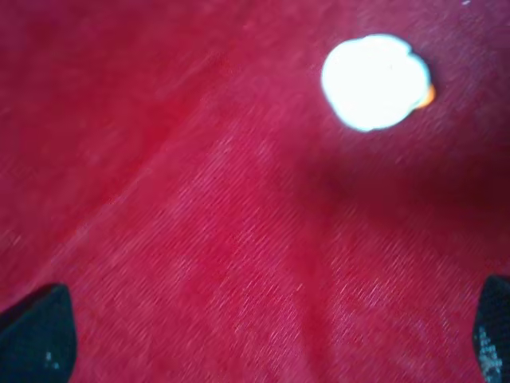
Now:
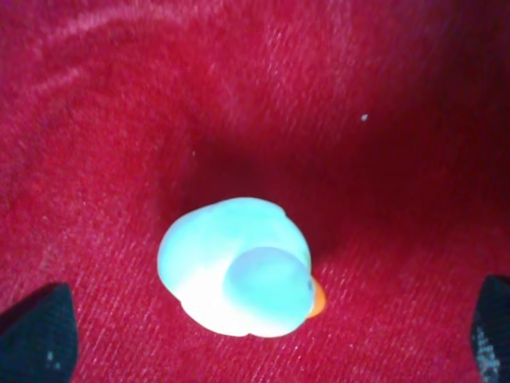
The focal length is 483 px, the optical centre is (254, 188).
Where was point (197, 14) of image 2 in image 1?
out of view
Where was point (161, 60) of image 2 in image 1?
out of view
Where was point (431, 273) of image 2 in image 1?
[501, 115]
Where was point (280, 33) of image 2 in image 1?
out of view
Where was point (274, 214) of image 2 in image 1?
[401, 48]
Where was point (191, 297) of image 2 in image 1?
[342, 93]
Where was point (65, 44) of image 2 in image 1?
out of view
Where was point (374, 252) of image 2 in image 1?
[462, 96]
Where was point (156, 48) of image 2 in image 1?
out of view
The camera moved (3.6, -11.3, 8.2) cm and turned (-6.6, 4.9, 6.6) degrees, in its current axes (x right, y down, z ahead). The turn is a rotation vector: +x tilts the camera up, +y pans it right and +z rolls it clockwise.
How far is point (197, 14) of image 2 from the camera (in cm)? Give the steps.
Same point in image 1: out of view, so can't triangulate
Depth by eye ≈ 16.4 cm
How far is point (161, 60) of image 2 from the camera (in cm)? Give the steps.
Same point in image 1: out of view, so can't triangulate
Depth by eye ≈ 16.6 cm
